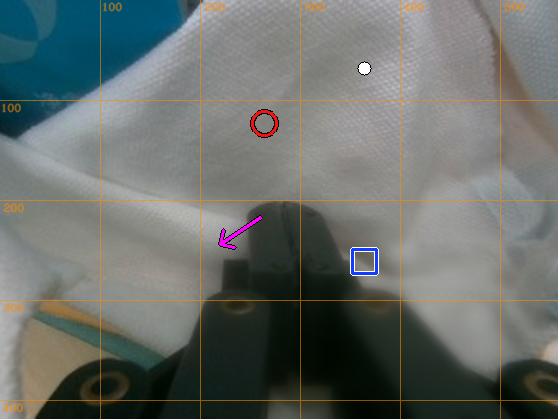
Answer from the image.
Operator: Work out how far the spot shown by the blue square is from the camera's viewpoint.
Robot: Approx. 0.120 m
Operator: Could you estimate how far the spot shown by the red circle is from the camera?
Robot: Approx. 0.099 m
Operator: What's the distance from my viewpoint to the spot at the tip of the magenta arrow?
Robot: Approx. 0.108 m
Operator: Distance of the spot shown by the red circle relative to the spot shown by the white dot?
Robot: Approx. 0.025 m
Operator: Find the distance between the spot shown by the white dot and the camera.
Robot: Approx. 0.092 m
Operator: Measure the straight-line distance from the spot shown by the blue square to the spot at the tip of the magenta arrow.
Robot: Approx. 0.041 m
